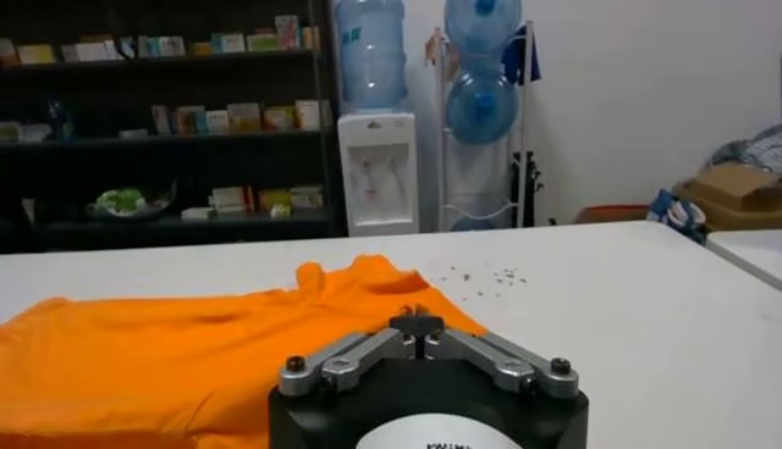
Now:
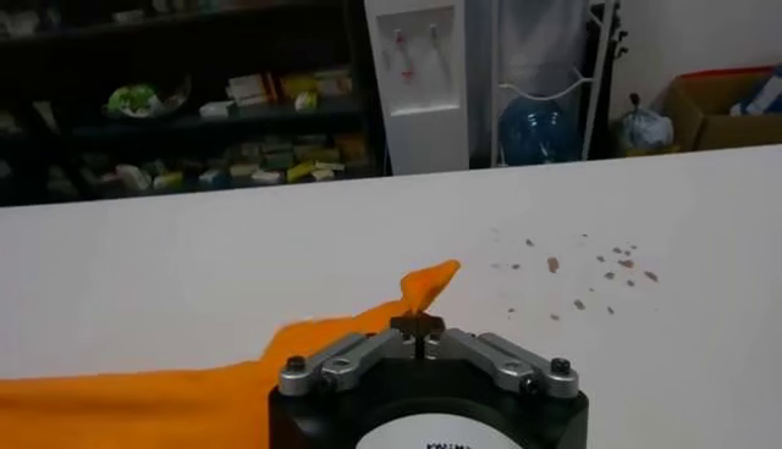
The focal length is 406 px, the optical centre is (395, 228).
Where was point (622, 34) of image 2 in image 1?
[537, 173]
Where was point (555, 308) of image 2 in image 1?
[465, 296]
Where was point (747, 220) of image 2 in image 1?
[581, 257]
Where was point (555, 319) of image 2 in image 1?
[465, 301]
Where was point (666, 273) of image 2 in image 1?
[532, 281]
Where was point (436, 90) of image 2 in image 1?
[393, 206]
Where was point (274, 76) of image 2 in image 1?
[253, 189]
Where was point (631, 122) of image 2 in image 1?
hidden
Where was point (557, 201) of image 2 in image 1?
[472, 249]
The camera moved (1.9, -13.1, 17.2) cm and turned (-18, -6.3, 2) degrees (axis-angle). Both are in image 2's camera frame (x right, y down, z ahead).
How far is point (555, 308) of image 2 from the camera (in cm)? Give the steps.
Match in image 1: (465, 296)
Lens distortion: small
With the camera's turn undone = (465, 296) rotated by (18, 6.3, -2) degrees = (512, 164)
Disparity in y = 164 − 308 = -144 px
Pixels from centre = 164 − 228 = -64 px
Depth = (focal length × move down − pixels from centre × move ahead) / disparity = (406 × (-13.1) − (-64) × 17.2) / (-144) = (-5318.6 − (-1100.8)) / (-144) = -4217.8 / (-144) = 29.3 cm
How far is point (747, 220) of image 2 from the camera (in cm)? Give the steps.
Match in image 1: (581, 257)
Lens distortion: small
With the camera's turn undone = (581, 257) rotated by (18, 6.3, -2) degrees = (644, 117)
Disparity in x = 644 − 747 = -103 px
Pixels from centre = 644 − 395 = 249 px
Depth = (focal length × move right − pixels from centre × move ahead) / disparity = (406 × 1.9 − 249 × 17.2) / (-103) = (771.4 − 4282.8) / (-103) = -3511.4 / (-103) = 34.1 cm
